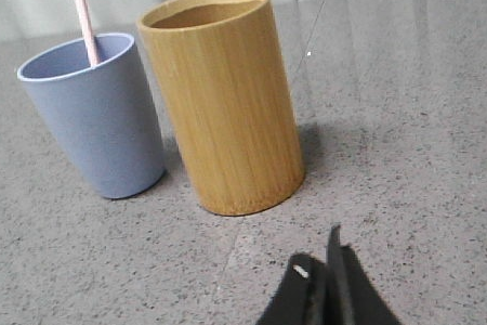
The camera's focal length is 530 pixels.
(1) From the camera's view, a person staring at the cup hears 'look at the bamboo cylinder at [210, 40]'. Which way do they turn, left or right?
Solution: Right
(2) Which direction, right or left from the camera's perspective, does the bamboo cylinder at [210, 40] travel if someone pushes it directly toward the cup?
Solution: Left
(3) Which side of the photo, bottom or top, should a crop start from so that the cup disappears before the bamboo cylinder at [210, 40]?
Solution: Bottom
